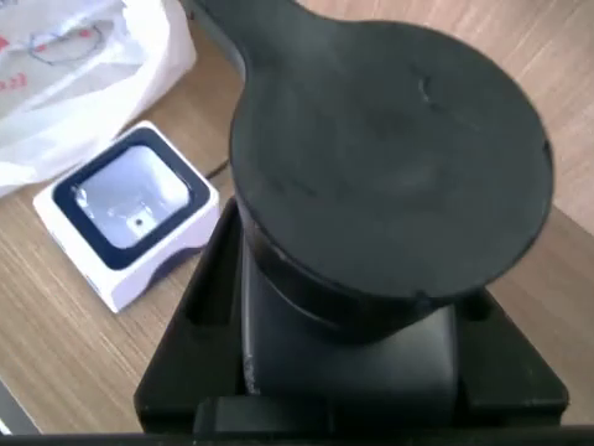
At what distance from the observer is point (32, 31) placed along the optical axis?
397 mm

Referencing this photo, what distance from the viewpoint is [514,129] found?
0.051m

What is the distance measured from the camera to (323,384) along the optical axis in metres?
0.064

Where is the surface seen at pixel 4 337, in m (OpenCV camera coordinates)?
(-0.217, 0.085, 0.290)

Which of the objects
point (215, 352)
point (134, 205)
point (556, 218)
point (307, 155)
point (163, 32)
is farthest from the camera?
point (556, 218)

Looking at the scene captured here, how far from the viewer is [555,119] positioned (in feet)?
1.292

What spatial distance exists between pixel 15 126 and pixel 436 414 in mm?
424

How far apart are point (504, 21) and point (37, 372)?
1.585 feet

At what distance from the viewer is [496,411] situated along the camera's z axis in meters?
0.069

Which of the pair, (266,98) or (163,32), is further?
(163,32)

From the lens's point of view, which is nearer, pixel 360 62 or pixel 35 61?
pixel 360 62

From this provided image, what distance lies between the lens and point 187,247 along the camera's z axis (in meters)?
0.310

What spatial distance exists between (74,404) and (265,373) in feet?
0.939

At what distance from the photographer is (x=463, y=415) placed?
0.070 metres

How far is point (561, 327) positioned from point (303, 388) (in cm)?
41.4

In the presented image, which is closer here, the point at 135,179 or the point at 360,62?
the point at 360,62

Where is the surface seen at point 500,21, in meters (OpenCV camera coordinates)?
(0.185, -0.184, 0.373)

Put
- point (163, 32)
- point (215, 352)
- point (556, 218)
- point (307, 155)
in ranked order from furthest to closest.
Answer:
point (556, 218), point (163, 32), point (215, 352), point (307, 155)

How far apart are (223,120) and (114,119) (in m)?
0.107

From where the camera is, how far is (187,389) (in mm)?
69

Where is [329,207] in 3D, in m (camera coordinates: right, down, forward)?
(0.004, -0.002, 0.047)

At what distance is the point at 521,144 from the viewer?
5.1 cm

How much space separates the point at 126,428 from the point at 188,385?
26.4 cm
